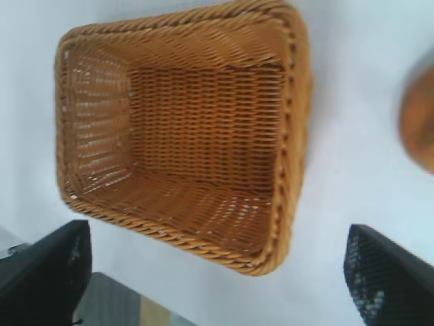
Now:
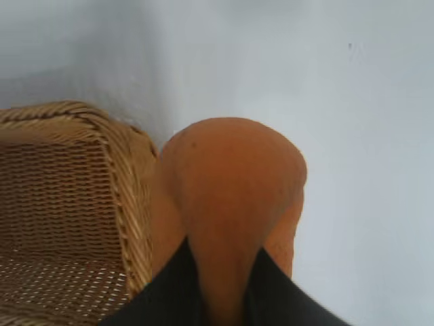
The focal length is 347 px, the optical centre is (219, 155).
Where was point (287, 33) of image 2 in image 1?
out of view
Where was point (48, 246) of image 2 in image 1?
[176, 171]
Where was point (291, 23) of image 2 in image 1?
out of view
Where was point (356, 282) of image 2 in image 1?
out of view
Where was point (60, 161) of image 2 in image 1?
[202, 88]
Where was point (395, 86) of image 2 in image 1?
out of view
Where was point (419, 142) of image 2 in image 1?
out of view
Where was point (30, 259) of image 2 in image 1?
[158, 180]
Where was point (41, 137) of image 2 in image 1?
[194, 58]
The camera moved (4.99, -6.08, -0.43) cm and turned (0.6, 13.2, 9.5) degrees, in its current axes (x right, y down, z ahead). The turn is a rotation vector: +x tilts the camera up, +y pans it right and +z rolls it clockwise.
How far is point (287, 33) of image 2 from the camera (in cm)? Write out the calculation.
Match in image 1: out of view, so can't triangulate
Depth by eye ≈ 26.4 cm
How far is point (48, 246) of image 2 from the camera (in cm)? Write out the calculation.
Match in image 1: (176, 171)
Lens distortion: small
With the camera's turn undone = (176, 171) rotated by (-0.6, -13.2, -9.5) degrees = (95, 190)
Disparity in y = 190 - 246 = -56 px
Pixels from centre = 190 - 155 = 35 px
Depth = (focal length * move down - pixels from centre * move ahead) / disparity = (347 * (-6.08) - 35 * (-0.43)) / (-56) = (-2109.76 - (-15.05)) / (-56) = -2094.71 / (-56) = 37.4 cm
